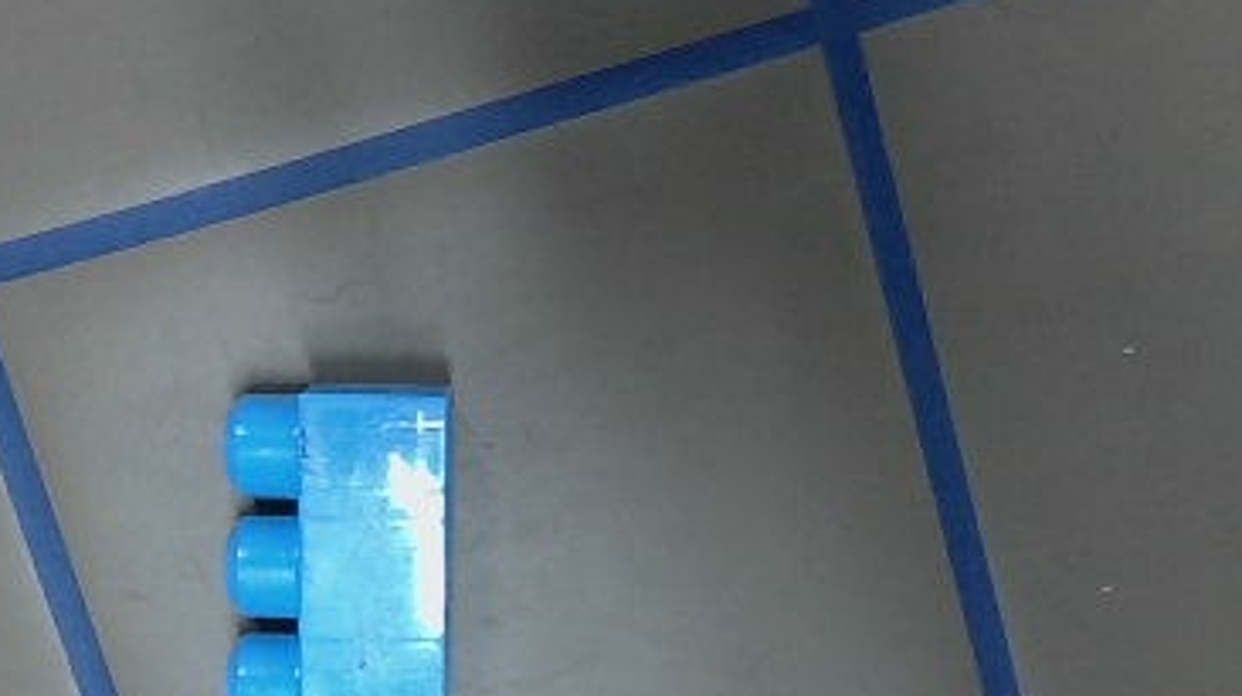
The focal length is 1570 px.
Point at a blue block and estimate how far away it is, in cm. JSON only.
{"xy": [351, 568], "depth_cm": 38.2}
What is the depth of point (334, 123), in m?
0.392
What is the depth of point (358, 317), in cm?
40.0
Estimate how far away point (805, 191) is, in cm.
39.5
